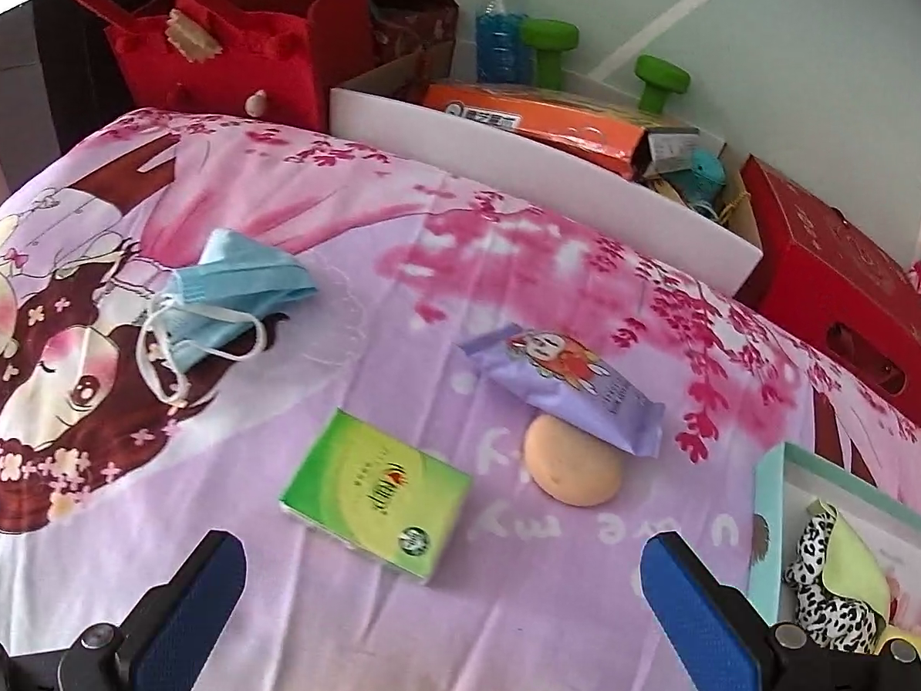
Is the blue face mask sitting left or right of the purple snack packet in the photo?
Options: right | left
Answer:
left
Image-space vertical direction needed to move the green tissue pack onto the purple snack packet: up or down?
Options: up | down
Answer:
up
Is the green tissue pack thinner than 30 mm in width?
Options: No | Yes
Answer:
No
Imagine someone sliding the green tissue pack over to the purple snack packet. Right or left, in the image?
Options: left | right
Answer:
right
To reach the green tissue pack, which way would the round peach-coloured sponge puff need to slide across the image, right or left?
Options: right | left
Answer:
left
